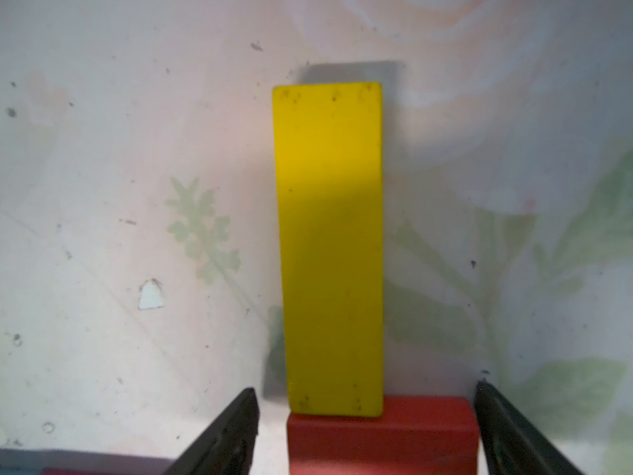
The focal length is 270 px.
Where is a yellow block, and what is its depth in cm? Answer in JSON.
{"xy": [327, 119], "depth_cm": 7.3}
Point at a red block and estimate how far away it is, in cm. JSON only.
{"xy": [421, 438], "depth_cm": 8.3}
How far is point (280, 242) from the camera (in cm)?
7.9
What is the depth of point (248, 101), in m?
0.088
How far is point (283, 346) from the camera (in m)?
0.099
